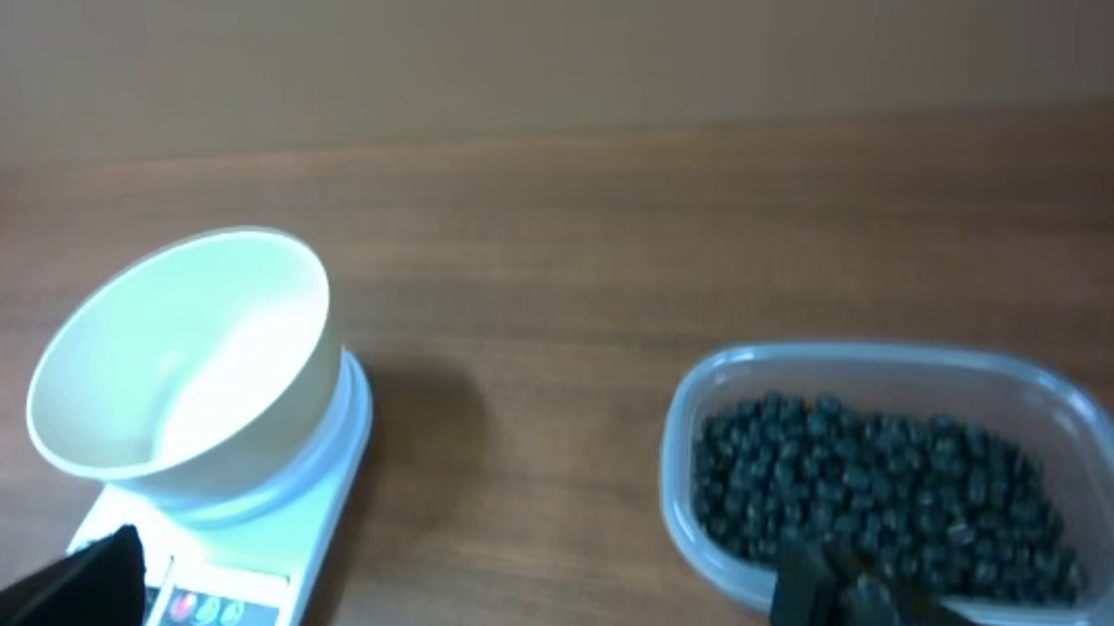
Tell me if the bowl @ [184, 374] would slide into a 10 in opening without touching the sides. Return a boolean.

true

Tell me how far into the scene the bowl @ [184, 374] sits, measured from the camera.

roughly 42.5 cm

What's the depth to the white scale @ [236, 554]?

roughly 35.2 cm

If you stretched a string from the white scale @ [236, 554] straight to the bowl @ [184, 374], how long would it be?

roughly 12.9 cm

